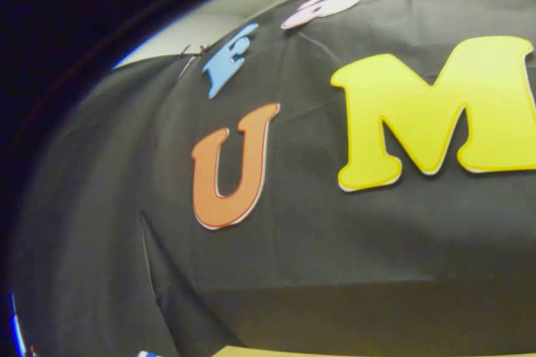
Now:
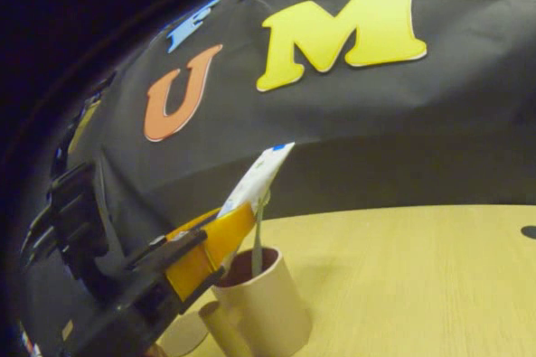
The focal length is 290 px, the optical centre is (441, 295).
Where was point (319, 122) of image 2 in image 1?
[431, 252]
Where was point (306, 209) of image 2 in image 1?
[412, 352]
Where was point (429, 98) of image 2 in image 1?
out of view
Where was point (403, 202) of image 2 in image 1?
[529, 349]
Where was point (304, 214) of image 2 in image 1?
out of view
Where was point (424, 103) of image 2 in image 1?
out of view
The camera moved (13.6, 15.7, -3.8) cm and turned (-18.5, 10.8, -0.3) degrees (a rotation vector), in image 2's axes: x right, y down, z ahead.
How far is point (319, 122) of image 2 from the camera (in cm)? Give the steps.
Same point in image 1: (431, 252)
Lens distortion: too large to triangulate
Depth by eye ≈ 41.9 cm
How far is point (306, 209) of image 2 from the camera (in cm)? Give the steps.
Same point in image 1: (412, 352)
Lens distortion: too large to triangulate
Depth by eye ≈ 54.7 cm
